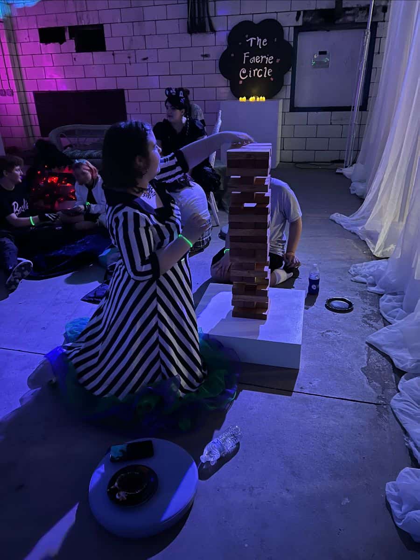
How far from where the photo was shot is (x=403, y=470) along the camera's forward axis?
1468 mm

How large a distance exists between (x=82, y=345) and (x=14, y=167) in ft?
7.03

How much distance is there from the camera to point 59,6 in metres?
6.59

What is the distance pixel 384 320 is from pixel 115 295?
1.62m

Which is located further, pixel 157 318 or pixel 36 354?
pixel 36 354

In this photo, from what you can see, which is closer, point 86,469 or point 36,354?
point 86,469

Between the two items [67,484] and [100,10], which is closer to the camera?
[67,484]

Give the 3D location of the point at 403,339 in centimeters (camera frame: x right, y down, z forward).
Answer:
(102, 31, 219)

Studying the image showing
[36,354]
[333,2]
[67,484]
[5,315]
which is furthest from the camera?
[333,2]

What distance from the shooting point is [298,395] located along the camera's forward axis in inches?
76.4

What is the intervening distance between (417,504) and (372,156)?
4.52m

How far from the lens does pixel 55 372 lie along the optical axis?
6.42 feet

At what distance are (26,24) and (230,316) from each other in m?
7.03

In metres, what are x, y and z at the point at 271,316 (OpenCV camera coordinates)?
(0.34, 0.20, 2.29)

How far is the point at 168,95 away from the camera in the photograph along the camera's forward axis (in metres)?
3.92

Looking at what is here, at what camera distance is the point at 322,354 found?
221 centimetres

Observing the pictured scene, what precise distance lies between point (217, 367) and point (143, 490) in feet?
2.47

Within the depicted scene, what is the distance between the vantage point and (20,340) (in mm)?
2412

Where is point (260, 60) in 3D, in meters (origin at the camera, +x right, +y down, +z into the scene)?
(0.75, -3.30, 6.28)

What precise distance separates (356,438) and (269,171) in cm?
124

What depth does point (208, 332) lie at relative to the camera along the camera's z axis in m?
2.18

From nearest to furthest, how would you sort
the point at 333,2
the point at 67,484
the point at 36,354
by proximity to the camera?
1. the point at 67,484
2. the point at 36,354
3. the point at 333,2

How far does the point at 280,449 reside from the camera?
64.9 inches
